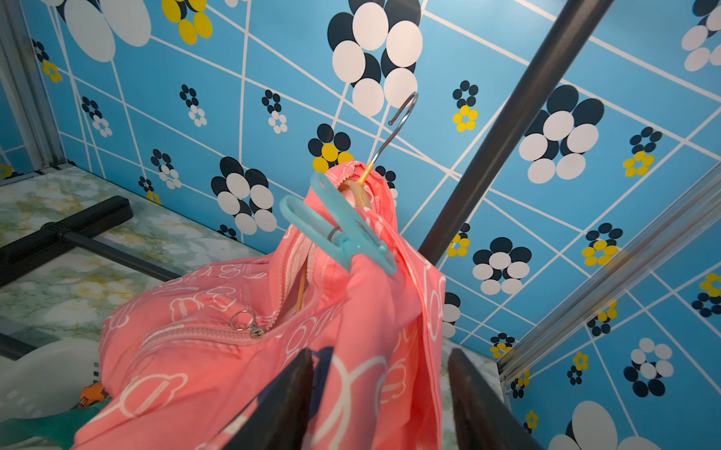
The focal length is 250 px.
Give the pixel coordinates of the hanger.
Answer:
[360,197]

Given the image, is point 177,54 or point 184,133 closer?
point 177,54

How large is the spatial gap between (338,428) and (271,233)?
0.609m

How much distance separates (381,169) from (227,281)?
316mm

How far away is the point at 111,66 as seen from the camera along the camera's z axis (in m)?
0.502

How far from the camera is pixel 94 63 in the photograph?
1.661 ft

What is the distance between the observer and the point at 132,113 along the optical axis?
54.4cm

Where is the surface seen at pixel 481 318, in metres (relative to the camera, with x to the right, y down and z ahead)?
(0.262, 0.225, 0.617)

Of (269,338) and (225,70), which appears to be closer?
(269,338)

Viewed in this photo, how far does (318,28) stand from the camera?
404 millimetres

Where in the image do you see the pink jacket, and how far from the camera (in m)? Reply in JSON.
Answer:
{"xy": [187, 350], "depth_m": 0.201}

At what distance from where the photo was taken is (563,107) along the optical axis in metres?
0.388

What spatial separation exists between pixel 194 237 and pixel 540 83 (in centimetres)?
67.4

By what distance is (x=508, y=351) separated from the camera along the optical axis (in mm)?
650

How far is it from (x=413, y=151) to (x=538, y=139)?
203 millimetres

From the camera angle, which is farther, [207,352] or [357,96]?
[357,96]

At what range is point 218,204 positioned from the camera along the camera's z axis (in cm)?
61.9

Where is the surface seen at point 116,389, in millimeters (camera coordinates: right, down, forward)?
(-213, 130, 208)

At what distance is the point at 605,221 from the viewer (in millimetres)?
453
